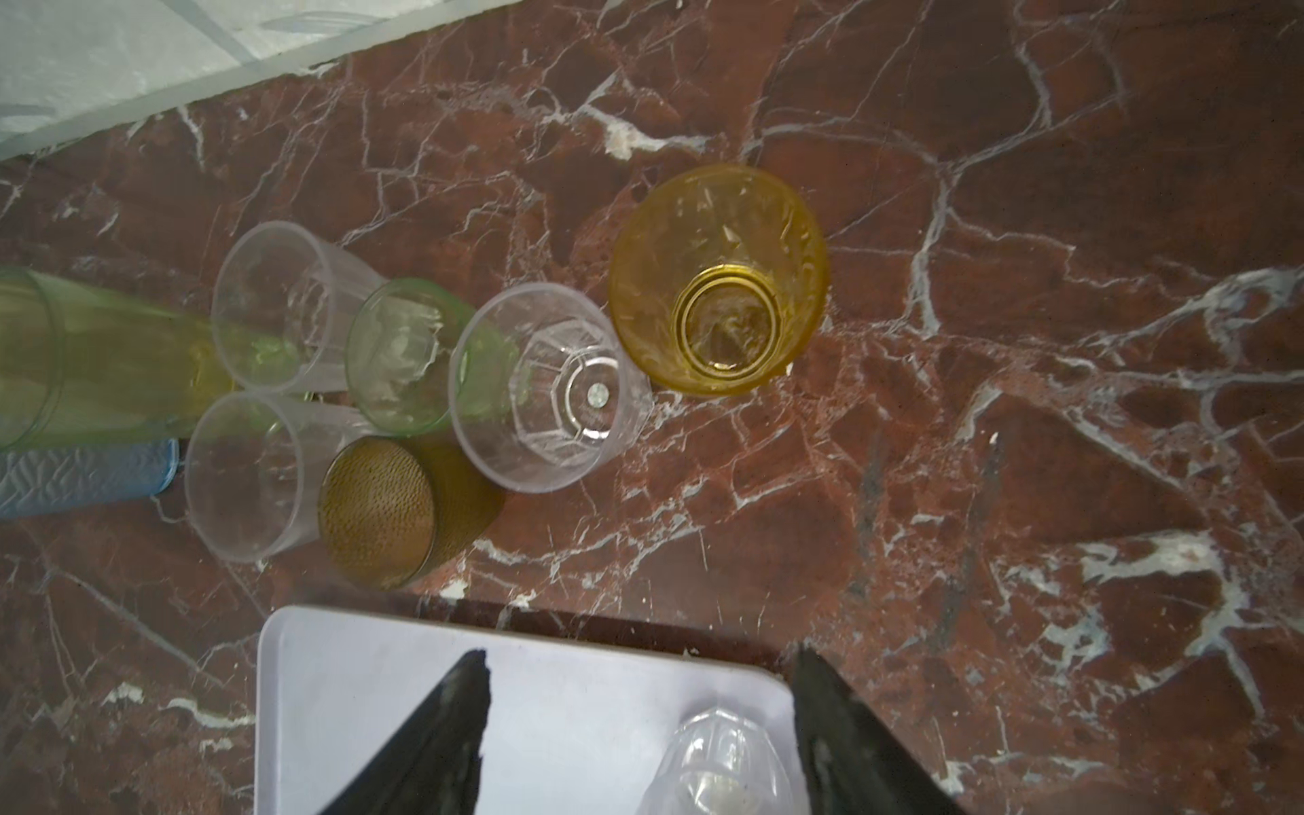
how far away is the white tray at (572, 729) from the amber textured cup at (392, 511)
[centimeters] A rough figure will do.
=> 17 cm
